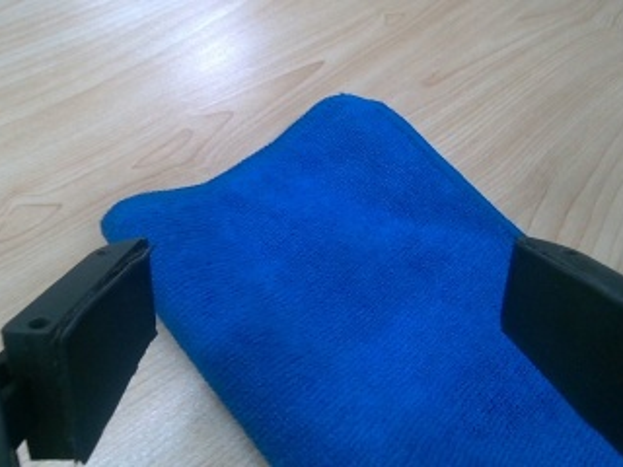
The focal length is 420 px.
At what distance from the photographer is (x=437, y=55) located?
280 mm

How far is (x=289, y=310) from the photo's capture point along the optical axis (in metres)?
0.167

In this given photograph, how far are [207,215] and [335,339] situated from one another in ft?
0.246

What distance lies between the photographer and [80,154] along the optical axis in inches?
7.97

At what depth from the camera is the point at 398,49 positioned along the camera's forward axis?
278 millimetres

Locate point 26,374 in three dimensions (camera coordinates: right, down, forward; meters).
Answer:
(-0.043, 0.021, 0.060)

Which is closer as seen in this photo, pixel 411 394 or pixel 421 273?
pixel 411 394

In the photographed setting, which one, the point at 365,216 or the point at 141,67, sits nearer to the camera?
the point at 365,216

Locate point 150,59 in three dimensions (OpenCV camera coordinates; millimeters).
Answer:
(-96, -104, 245)

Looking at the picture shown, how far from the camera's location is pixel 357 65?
26.5 centimetres

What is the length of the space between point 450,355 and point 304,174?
4.07 inches

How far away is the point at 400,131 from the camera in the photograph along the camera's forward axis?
0.671 ft

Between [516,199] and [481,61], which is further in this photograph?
[481,61]

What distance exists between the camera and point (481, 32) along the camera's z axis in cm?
30.0

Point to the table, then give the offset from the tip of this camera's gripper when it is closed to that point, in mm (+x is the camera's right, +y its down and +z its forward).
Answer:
(220,49), offset (-58, -121, 143)

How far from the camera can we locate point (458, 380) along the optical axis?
0.547 ft

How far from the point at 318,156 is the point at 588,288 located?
0.147m
